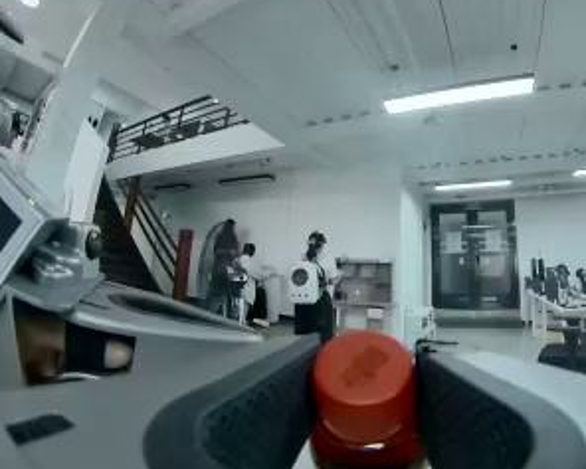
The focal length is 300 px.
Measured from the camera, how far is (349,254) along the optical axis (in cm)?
448.8

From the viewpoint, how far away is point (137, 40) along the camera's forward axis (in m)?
2.119

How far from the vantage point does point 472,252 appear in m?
5.792

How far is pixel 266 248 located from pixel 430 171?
3.197 metres

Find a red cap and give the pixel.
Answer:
[365,380]

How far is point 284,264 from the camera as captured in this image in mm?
5119

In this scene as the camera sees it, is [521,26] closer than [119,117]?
Yes

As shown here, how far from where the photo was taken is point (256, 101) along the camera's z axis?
309.3cm

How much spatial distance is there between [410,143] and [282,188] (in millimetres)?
2451

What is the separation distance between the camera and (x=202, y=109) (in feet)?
18.246

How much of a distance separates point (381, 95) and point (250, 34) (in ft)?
4.767

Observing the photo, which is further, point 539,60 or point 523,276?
point 523,276

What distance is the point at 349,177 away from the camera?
469.0cm

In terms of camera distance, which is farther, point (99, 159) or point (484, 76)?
point (99, 159)

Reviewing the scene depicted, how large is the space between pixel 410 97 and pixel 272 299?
147.23 inches

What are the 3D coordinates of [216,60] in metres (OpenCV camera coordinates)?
(-0.768, -1.570, 2.518)

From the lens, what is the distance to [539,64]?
177.5 cm

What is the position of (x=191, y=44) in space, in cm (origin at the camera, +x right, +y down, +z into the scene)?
(-93.6, -155.8, 224.9)
